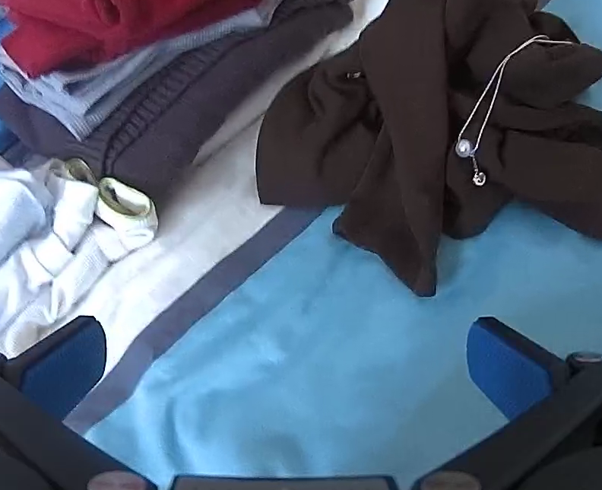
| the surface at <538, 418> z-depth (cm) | 7.8 |
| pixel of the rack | rack not visible |
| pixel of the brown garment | <441, 116> |
